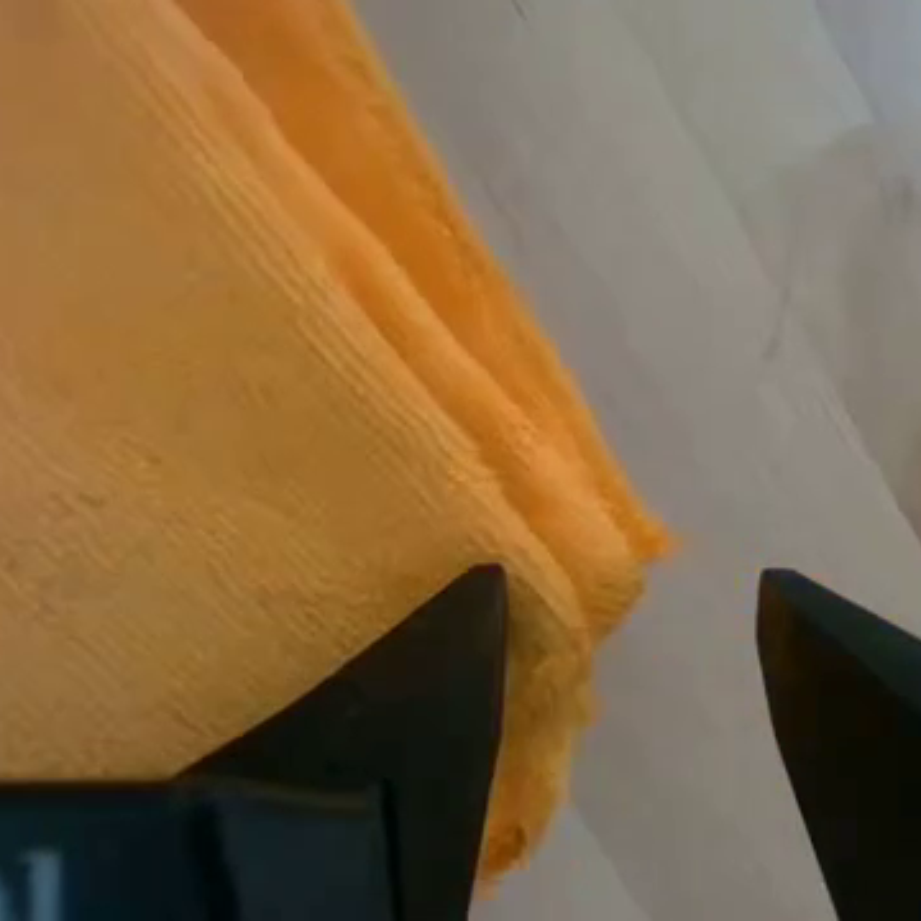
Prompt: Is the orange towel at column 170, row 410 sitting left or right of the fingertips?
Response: Left.

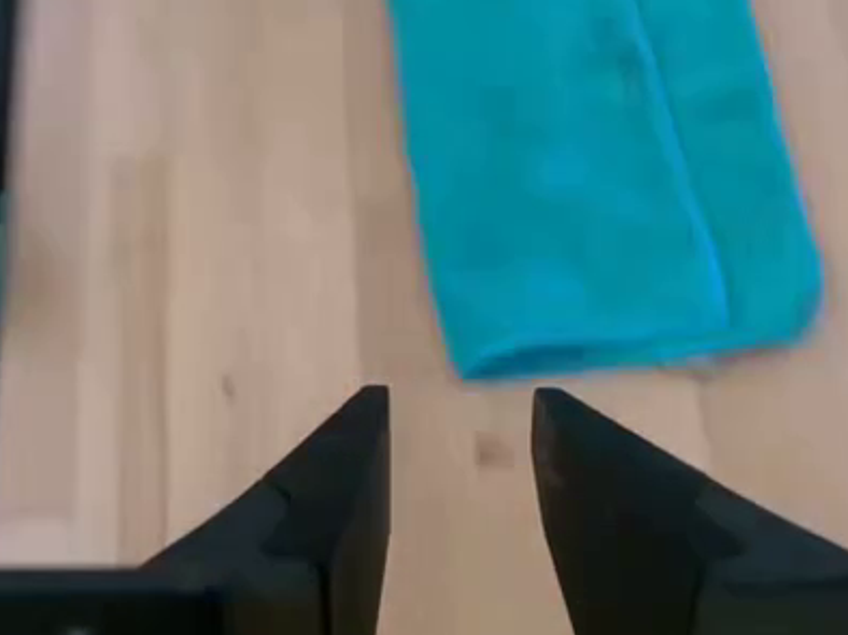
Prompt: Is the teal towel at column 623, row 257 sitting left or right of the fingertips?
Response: Right.

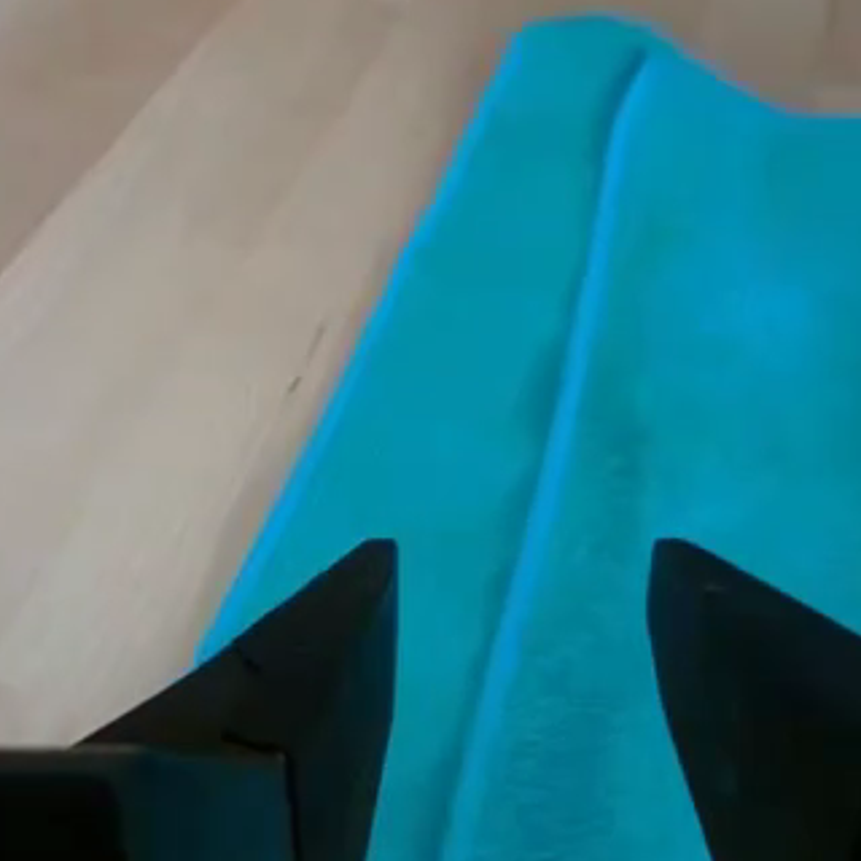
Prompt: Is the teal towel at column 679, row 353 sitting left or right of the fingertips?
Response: Right.

